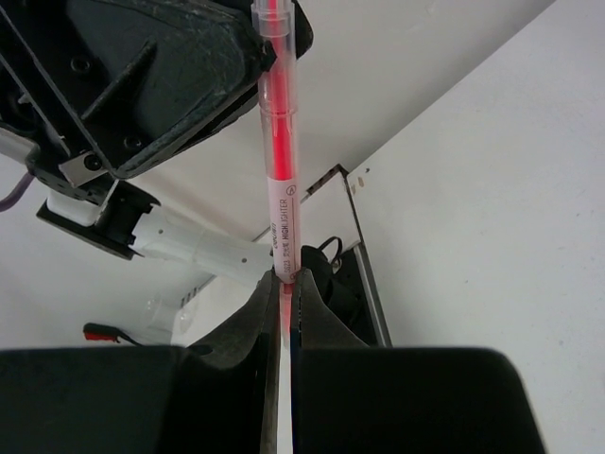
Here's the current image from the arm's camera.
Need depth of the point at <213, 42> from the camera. 88 mm
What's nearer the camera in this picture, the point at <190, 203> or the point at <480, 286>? The point at <480, 286>
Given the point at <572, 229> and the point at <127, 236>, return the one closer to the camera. The point at <572, 229>
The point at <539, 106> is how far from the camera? 463 mm
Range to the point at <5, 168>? 656 mm
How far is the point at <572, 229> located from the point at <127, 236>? 507 mm
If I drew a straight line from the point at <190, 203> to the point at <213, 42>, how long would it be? 731 mm
